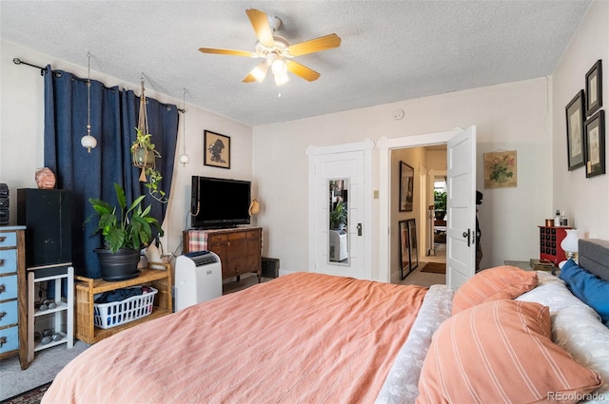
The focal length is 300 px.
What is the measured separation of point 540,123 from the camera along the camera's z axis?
3.21 meters

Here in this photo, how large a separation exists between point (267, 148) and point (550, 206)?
12.8 feet

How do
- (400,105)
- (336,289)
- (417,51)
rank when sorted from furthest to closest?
1. (400,105)
2. (417,51)
3. (336,289)

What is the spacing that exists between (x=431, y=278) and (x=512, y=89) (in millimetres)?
3082

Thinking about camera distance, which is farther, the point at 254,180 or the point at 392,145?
the point at 254,180

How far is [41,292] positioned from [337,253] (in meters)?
3.40

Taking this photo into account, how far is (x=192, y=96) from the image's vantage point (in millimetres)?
3809

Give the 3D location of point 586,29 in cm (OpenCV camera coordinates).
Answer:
(202, -123, 212)

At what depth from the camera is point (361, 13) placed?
2158mm

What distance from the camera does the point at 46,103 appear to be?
2.68m

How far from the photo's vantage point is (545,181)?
319 centimetres

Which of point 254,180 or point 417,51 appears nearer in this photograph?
point 417,51

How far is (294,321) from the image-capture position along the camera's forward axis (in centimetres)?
150

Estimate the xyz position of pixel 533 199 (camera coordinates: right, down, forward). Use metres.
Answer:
(2.51, -0.03, 3.25)

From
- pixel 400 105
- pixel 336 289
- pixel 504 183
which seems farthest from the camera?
pixel 400 105

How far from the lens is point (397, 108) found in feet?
13.1

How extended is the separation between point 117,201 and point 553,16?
4.22 meters

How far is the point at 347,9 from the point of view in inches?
82.8

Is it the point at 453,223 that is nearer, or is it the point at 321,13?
the point at 321,13

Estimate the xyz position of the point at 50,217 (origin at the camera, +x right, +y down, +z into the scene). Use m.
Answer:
(-2.08, 0.13, 2.43)

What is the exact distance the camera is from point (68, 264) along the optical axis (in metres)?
2.54

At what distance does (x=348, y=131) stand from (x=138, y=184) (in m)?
2.86

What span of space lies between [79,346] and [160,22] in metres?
2.81
